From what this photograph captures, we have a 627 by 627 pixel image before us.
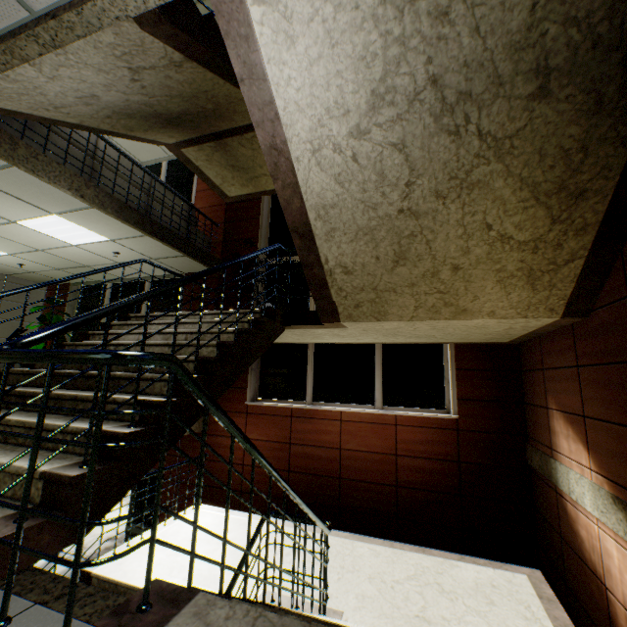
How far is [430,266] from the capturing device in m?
2.98

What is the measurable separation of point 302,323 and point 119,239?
4218 mm

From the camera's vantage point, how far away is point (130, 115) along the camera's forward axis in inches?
162

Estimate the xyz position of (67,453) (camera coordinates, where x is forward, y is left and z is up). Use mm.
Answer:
(2082, 1636, -927)

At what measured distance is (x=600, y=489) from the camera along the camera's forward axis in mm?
2865

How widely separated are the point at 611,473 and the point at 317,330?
3.32 meters

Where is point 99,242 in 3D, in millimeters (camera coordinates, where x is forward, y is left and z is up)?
(6062, 4140, 1374)

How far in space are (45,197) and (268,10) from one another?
4.43 metres

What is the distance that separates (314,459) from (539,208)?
527 cm

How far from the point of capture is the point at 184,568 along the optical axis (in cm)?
431

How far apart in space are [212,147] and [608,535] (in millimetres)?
7513

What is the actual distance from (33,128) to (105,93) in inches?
61.2

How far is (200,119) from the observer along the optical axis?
4656 mm

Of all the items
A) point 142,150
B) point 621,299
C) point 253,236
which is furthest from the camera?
point 142,150

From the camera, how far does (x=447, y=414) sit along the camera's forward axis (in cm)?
535

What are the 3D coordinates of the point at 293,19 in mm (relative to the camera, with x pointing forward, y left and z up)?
(1901, 122, 1786)

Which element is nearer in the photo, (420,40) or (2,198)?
(420,40)

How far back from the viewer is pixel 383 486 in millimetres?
5441

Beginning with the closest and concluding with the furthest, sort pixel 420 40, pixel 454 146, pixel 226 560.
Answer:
pixel 420 40, pixel 454 146, pixel 226 560

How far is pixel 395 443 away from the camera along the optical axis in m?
5.52

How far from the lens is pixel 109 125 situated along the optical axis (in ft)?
14.5

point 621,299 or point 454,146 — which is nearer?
point 454,146

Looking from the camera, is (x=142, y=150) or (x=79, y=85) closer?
(x=79, y=85)
